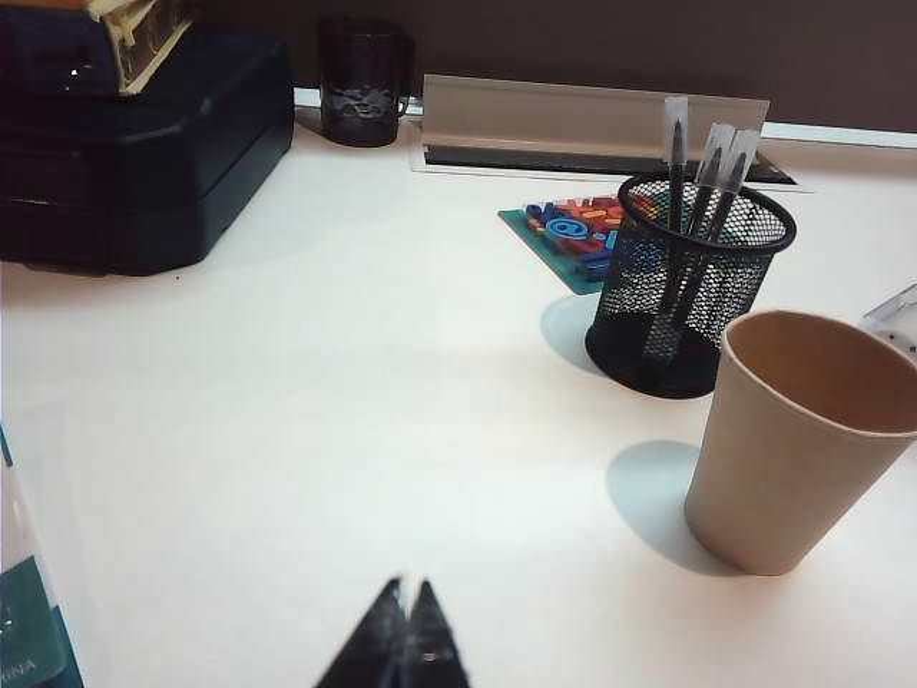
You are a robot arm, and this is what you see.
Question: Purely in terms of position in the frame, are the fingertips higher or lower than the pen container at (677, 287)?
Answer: lower

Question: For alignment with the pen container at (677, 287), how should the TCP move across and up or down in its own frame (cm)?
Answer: right by 11.1 centimetres, down by 5.4 centimetres

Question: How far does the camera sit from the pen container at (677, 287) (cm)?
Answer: about 32.8 centimetres

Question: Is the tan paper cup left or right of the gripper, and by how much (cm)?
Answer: right by 12.8 centimetres

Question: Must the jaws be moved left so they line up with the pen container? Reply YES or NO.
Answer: NO

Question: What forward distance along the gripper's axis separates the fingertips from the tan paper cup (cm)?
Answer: about 11.3 centimetres

